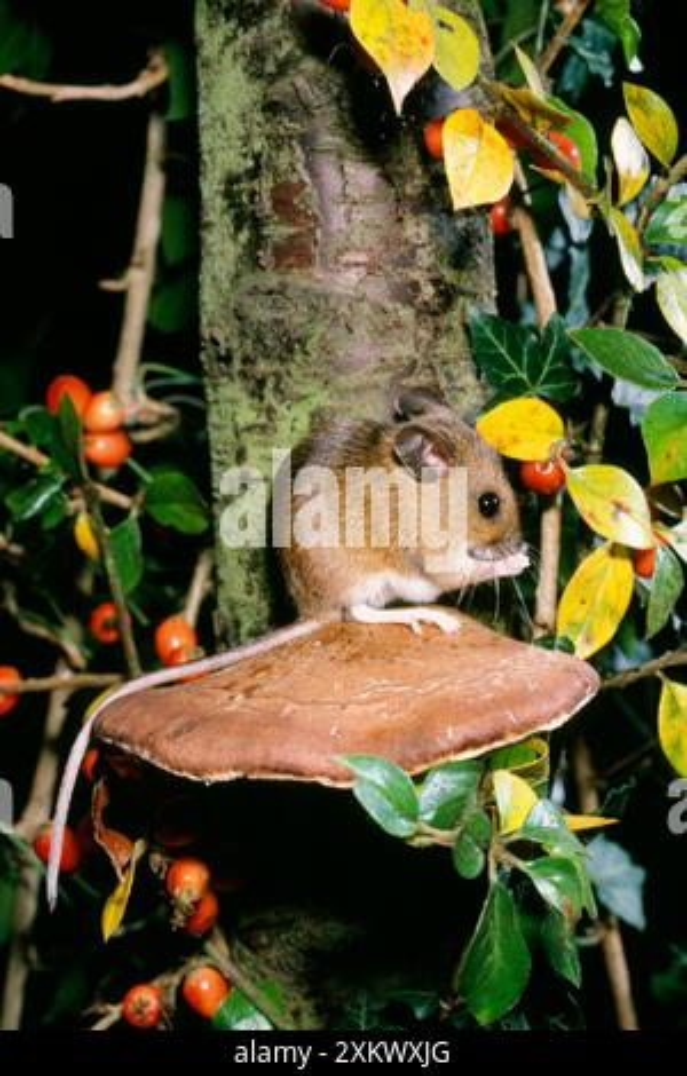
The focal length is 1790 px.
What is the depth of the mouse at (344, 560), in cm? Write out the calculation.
Edges: (52, 826), (518, 504)
True size ≈ 14.5 cm
Size in the image = √((518 - 52)² + (826 - 504)²) = 566 px
Depth = focal length · true size / size in the image = 1790 · 14.5 / 566 = 45.9 cm
